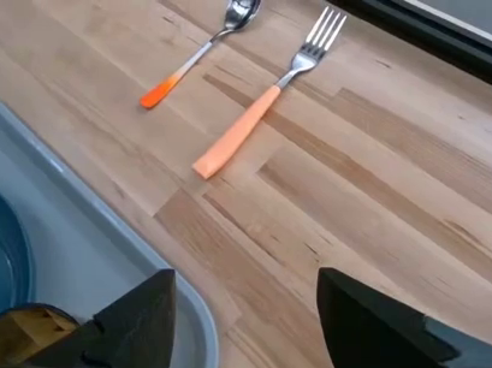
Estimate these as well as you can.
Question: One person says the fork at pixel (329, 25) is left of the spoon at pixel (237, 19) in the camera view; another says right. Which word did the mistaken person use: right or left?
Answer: Left

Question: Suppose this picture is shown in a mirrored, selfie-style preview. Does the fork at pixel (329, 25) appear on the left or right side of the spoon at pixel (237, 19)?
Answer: Left

